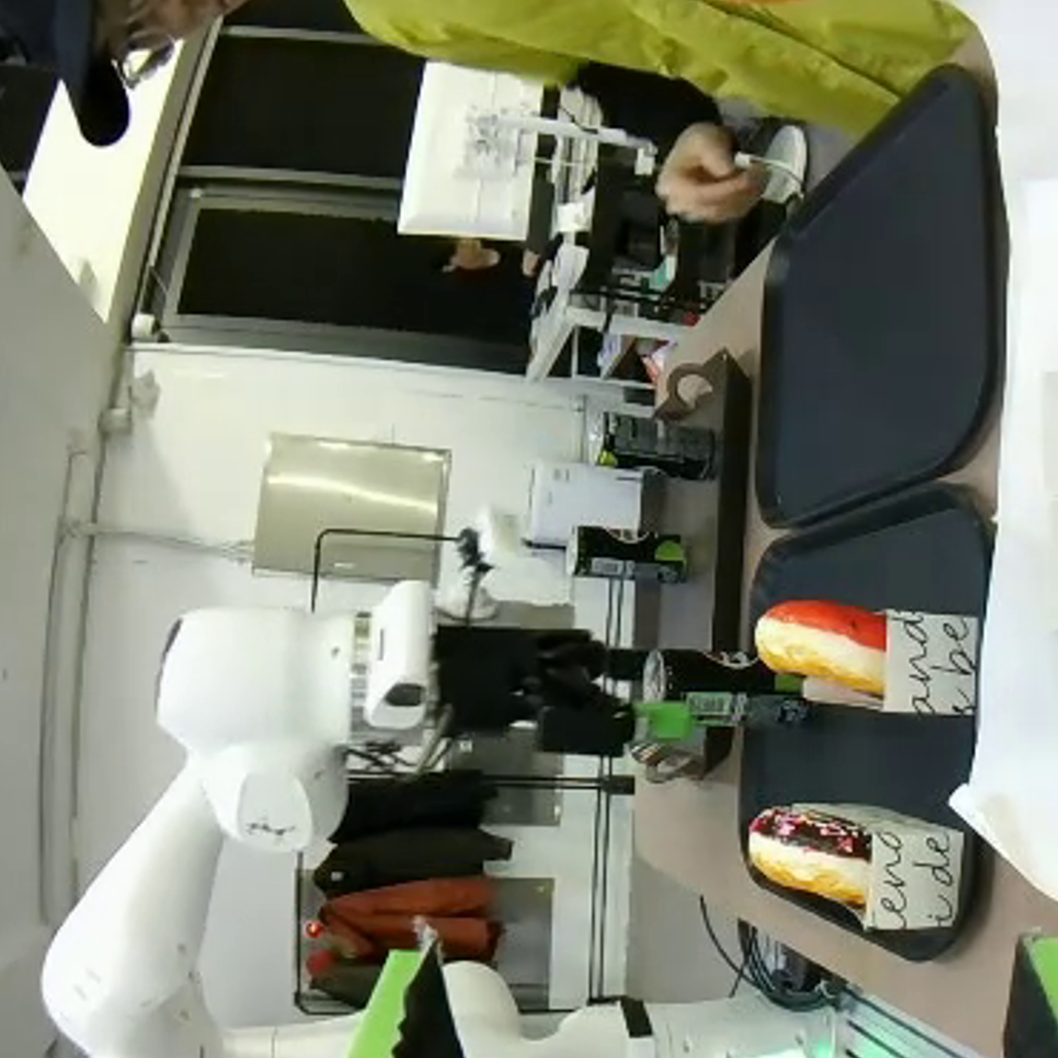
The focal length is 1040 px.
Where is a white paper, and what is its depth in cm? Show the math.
Location: (927, 673)
Endpoints: (928, 714), (934, 617)
Apparent size = √((934 − 928)² + (714 − 617)²) = 97 px
Actual size ≈ 4.7 cm
Depth = focal length × actual size ÷ apparent size = 1040 × 4.7 ÷ 97 = 50.4 cm
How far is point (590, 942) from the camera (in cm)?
310.0
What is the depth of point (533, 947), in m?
3.060
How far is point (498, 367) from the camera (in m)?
3.141
